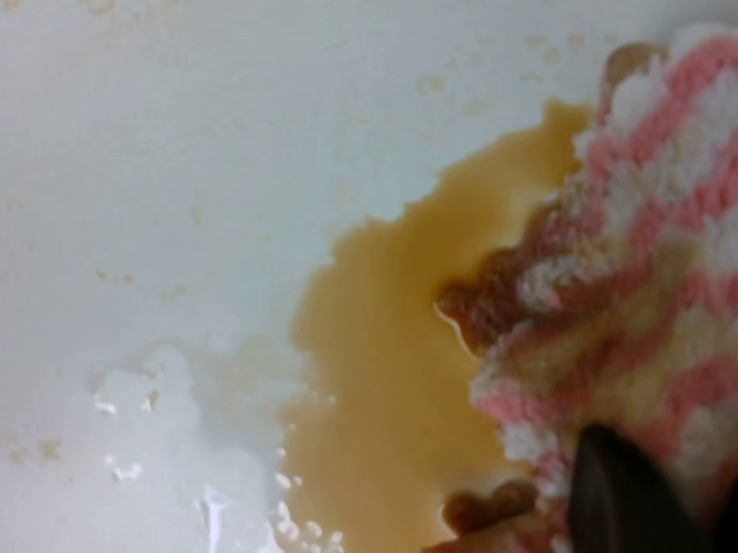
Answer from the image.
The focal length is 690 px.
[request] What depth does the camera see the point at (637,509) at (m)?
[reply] Around 0.085 meters
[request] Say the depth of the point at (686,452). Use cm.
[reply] Around 10.2 centimeters
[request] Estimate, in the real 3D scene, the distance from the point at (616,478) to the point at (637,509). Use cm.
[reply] Around 0.8 centimeters
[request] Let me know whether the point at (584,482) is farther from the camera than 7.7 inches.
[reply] No
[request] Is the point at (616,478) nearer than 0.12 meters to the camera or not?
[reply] Yes
